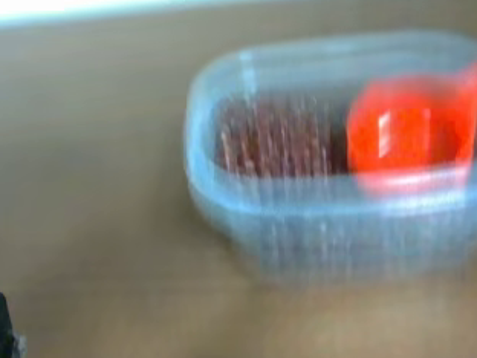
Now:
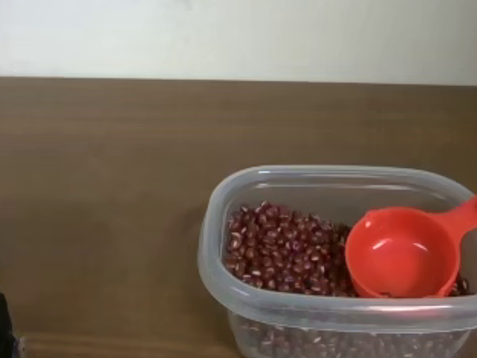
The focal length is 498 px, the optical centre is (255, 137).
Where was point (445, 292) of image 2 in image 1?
[462, 159]
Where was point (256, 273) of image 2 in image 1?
[249, 163]
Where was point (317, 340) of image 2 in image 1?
[323, 227]
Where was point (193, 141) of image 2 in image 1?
[174, 41]
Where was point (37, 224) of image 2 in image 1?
[17, 148]
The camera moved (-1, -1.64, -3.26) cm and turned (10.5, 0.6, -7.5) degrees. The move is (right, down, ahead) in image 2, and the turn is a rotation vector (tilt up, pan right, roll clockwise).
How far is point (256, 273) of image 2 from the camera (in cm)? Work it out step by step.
Match in image 1: (249, 163)
Lens distortion: small
Corrected for the turn = (249, 163) rotated by (-10.5, -0.6, 7.5) degrees = (234, 255)
Shift in x = 234 - 256 = -22 px
Pixels from centre = 234 - 255 = -21 px
Depth = (focal length * move right - pixels from centre * move ahead) / shift = (498 * (-1) - (-21) * (-3.26)) / (-22) = (-498 - 68.46) / (-22) = -566.46 / (-22) = 25.7 cm
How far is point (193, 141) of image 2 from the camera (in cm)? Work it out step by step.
Match in image 1: (174, 41)
Lens distortion: small
Corrected for the turn = (174, 41) rotated by (-10.5, -0.6, 7.5) degrees = (177, 123)
Shift in y = 123 - 141 = -18 px
Pixels from centre = 123 - 137 = -14 px
Depth = (focal length * move down - pixels from centre * move ahead) / shift = (498 * (-1.64) - (-14) * (-3.26)) / (-18) = (-816.72 - 45.64) / (-18) = -862.36 / (-18) = 47.9 cm
